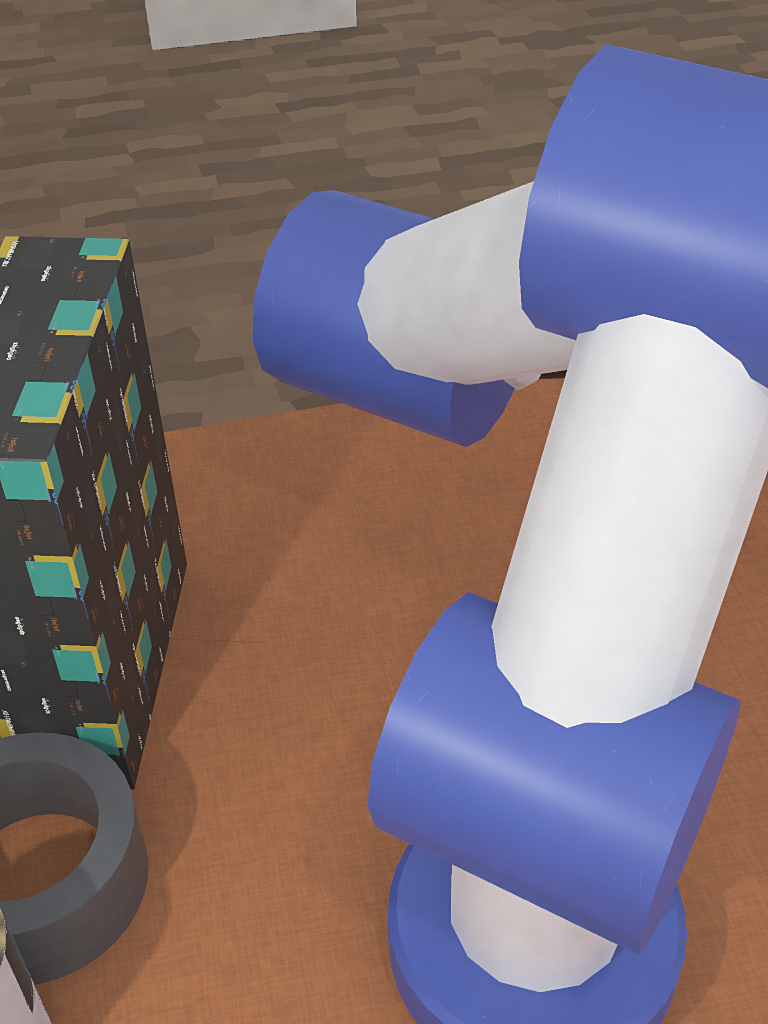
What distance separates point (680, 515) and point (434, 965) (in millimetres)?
250

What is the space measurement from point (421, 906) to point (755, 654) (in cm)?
26.3

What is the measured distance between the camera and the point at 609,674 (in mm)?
458

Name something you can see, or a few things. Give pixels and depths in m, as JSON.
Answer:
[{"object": "box", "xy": [82, 499], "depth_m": 0.567}]

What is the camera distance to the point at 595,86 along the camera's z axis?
16.80 inches

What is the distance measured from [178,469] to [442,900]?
1.223ft

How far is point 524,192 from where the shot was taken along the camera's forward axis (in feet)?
1.688

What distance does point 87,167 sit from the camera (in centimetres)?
270.7

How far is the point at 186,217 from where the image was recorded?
256.1cm

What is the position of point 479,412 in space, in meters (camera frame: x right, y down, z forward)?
(0.048, -0.050, 0.652)

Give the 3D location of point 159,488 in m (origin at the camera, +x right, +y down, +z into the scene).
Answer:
(-0.124, -0.013, 0.713)

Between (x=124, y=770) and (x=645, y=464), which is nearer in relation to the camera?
(x=645, y=464)

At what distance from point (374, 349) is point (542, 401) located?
1.003 feet

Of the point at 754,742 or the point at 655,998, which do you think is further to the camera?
the point at 754,742

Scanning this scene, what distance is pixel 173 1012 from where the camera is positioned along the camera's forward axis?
593 mm

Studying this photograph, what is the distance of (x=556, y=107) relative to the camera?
9.393 feet

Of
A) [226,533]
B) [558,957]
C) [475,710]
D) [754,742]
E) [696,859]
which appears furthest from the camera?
[226,533]

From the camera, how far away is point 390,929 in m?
0.586
